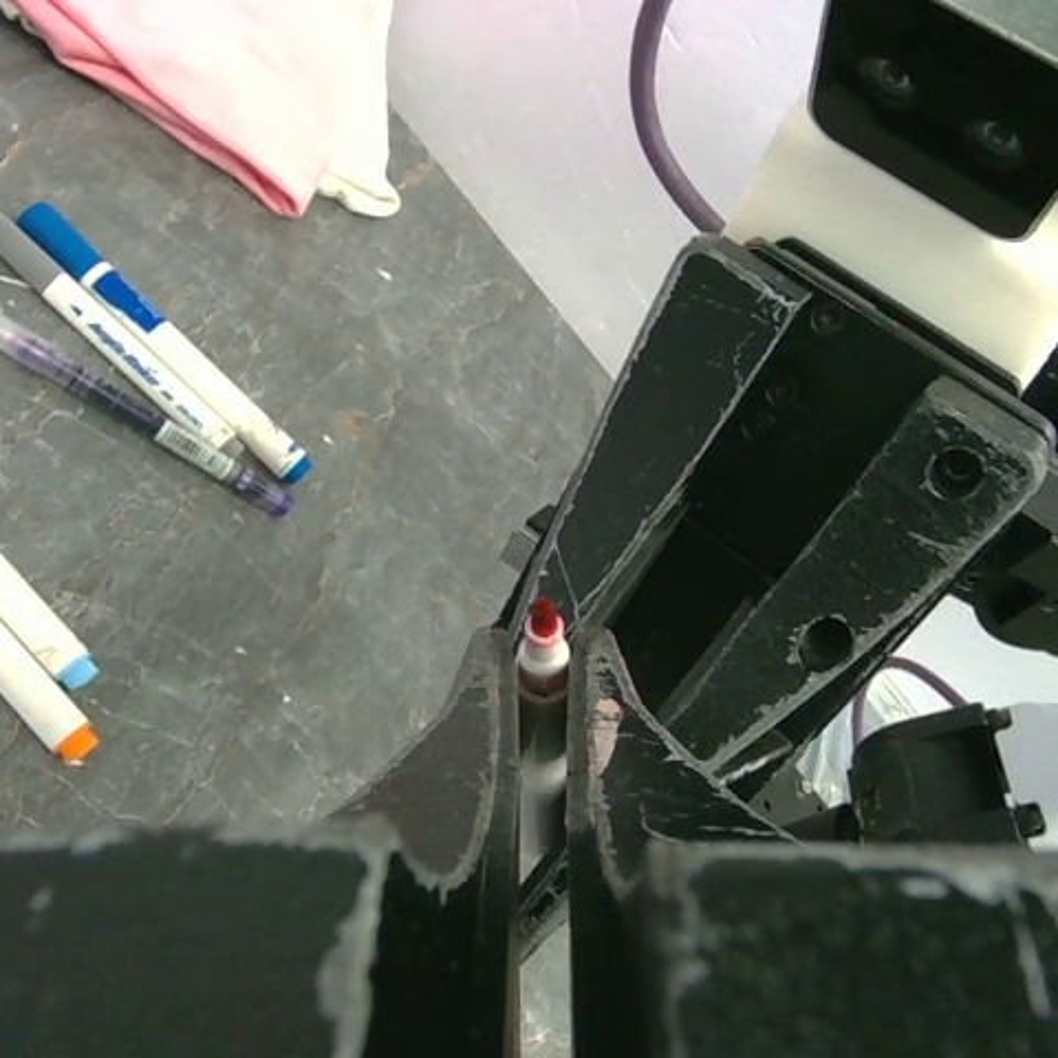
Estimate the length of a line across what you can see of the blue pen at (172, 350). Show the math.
Real size ≈ 14.3 cm
Opposite edges: (27, 208), (303, 477)
Size in pixels = √((303 − 27)² + (477 − 208)²) = 385 px
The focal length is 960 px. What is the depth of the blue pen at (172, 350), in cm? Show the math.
Depth = focal length × real size ÷ size in pixels = 960 × 14.3 ÷ 385 = 35.7 cm
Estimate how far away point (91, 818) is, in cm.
27.8
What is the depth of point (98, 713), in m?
0.295
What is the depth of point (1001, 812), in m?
0.380
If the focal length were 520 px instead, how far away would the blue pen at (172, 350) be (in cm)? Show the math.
Depth = focal length × real size ÷ size in pixels = 520 × 14.3 ÷ 385 = 19.3 cm
